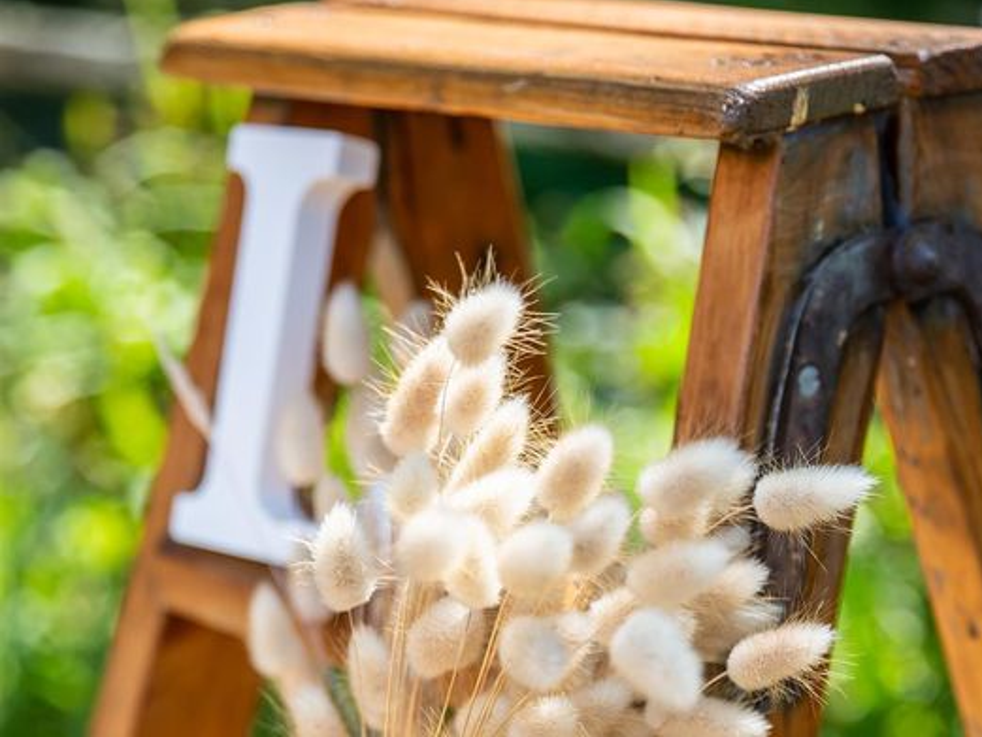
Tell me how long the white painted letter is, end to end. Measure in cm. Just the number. 16
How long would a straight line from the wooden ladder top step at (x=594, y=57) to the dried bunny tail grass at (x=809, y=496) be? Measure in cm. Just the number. 19
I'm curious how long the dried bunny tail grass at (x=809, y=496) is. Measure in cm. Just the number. 4
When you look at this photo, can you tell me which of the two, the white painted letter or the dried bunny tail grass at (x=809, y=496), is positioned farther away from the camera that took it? white painted letter
